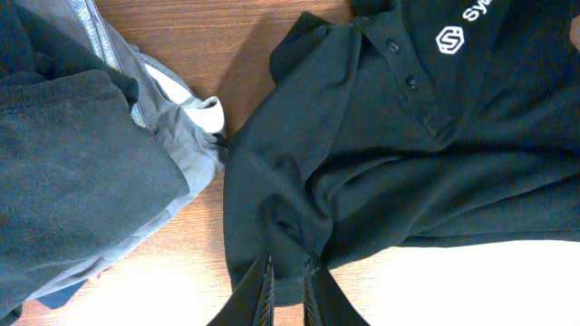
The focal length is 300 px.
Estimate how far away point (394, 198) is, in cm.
27.5
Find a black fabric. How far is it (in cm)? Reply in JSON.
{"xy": [405, 146], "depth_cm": 27.9}
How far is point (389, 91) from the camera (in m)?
0.273
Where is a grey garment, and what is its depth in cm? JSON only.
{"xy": [192, 148], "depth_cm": 25.8}
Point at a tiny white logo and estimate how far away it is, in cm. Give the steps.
Position in the image: (449, 37)
Edges: (436, 40), (464, 40)
Size in the image = 464 - 436 = 28 px
Real size ≈ 2.4 cm
Depth = focal length · real size / size in the image = 300 · 2.4 / 28 = 25.7 cm
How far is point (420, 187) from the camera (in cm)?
27.2
